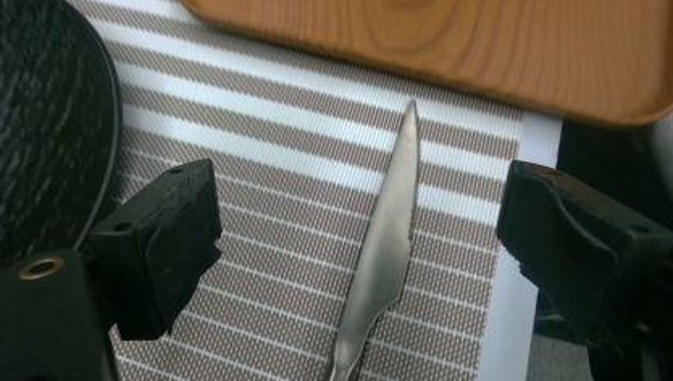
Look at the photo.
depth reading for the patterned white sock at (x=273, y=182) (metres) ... Not found
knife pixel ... (x=386, y=241)
